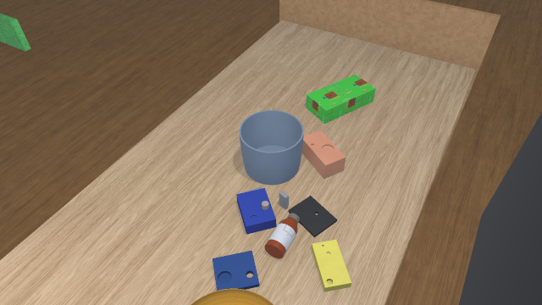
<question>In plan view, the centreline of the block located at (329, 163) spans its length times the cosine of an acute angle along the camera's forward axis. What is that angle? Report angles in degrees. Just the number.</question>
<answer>27</answer>
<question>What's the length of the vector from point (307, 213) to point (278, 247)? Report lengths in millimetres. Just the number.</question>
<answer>153</answer>
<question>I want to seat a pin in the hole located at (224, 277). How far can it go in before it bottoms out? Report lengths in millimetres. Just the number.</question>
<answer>9</answer>
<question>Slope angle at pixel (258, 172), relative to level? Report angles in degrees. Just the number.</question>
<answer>86</answer>
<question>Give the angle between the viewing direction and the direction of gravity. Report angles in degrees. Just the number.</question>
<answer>45</answer>
